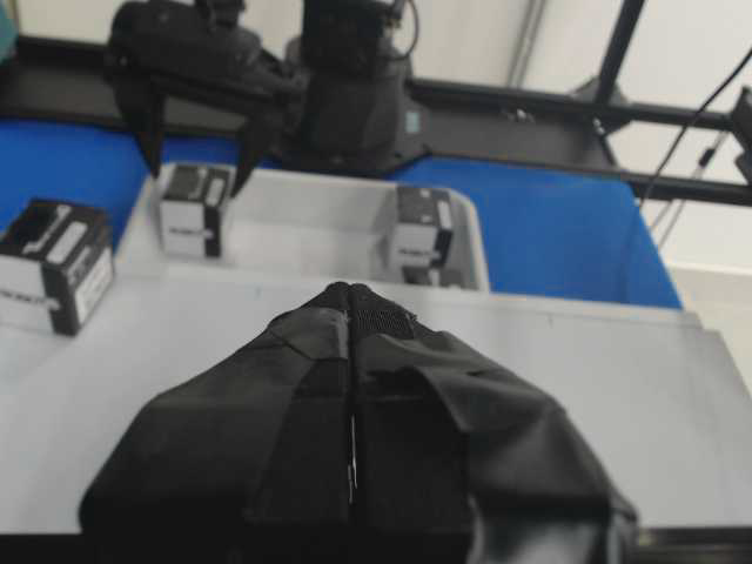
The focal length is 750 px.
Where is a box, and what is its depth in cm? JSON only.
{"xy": [55, 249], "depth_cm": 41.9}
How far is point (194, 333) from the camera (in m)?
0.463
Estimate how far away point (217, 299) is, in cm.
48.8
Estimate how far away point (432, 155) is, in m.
0.785
